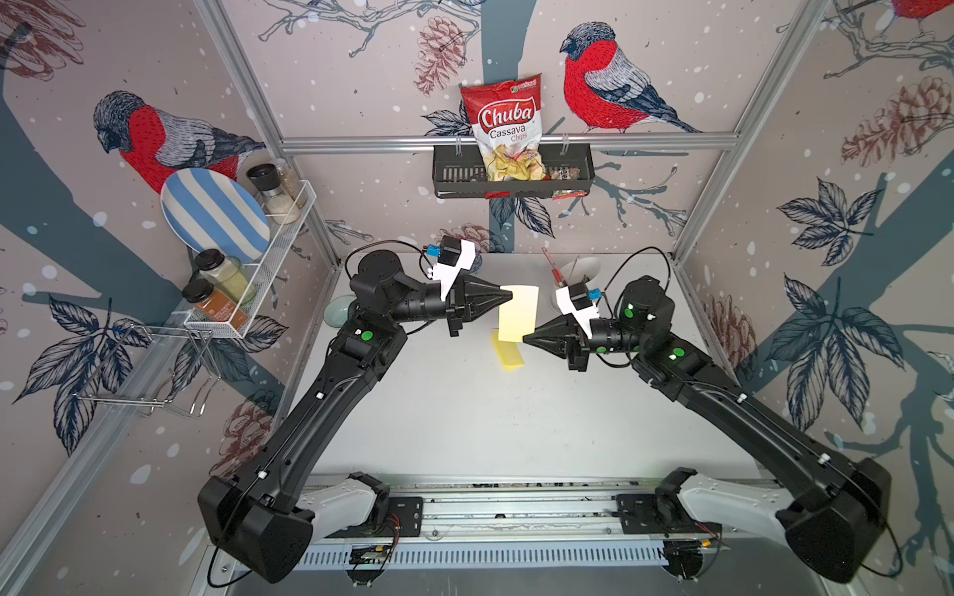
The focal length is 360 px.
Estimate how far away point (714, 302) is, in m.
1.098
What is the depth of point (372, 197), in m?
1.104
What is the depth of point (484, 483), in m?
0.817
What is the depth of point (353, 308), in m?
0.531
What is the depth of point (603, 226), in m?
1.226
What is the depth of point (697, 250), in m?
1.185
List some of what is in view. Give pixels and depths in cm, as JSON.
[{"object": "black cap salt shaker", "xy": [283, 211], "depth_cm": 84.7}]
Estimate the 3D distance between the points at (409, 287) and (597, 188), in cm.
81.8
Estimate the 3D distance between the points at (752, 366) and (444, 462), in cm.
82.5
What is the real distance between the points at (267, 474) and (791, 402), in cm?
103.5
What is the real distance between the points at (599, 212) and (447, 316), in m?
0.837
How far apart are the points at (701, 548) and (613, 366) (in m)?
0.421
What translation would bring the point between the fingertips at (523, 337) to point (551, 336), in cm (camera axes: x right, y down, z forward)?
4.2, -0.5, -3.0
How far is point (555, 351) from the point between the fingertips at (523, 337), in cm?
5.9
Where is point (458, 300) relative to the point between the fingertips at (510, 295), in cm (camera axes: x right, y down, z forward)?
-7.7, 0.5, -4.8
